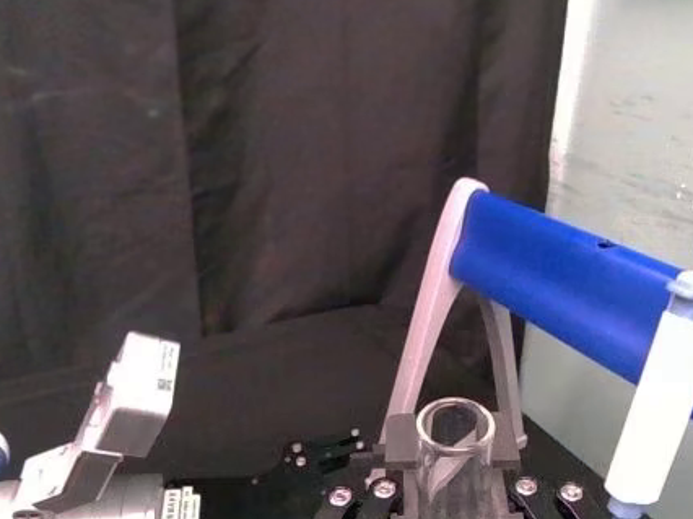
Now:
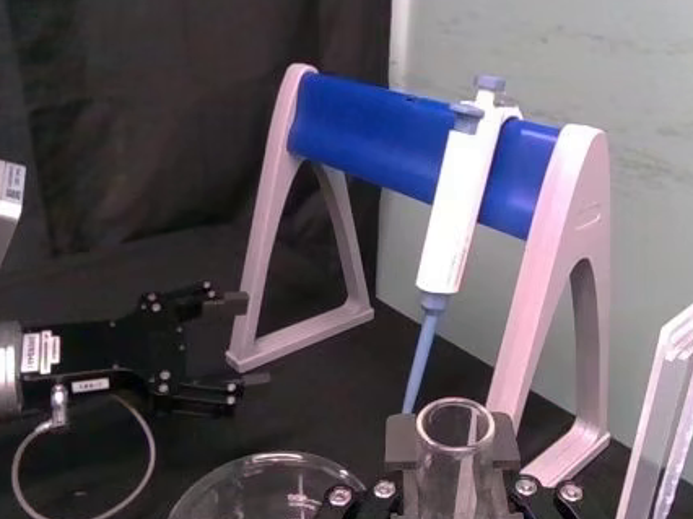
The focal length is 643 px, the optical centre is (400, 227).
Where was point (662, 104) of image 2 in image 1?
out of view
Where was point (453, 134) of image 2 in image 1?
[667, 315]
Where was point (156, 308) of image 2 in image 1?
[301, 462]
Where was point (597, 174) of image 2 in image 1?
out of view
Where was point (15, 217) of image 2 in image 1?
[165, 413]
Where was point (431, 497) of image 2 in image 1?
moved
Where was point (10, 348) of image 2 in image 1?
[150, 513]
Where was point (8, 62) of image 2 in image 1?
[176, 149]
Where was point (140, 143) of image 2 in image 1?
[292, 226]
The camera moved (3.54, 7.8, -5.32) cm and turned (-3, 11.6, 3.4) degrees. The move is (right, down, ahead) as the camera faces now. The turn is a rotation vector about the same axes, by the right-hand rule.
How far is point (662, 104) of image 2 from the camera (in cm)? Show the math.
Same point in image 1: out of view, so can't triangulate
Estimated depth ≈ 74.0 cm
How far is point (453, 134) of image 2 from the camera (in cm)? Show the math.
Same point in image 1: (667, 315)
Lens distortion: small
Without the rotation = (667, 315) rotated by (3, -11.6, -3.4) degrees = (527, 265)
Shift in y = 265 − 134 = 131 px
Pixels from centre = 265 − 227 = 38 px
Depth = (focal length × move down − pixels from centre × move ahead) ÷ shift = (643 × 7.8 − 38 × (-5.32)) ÷ 131 = (5015.4 − (-202.16)) ÷ 131 = 5217.56 ÷ 131 = 39.8 cm
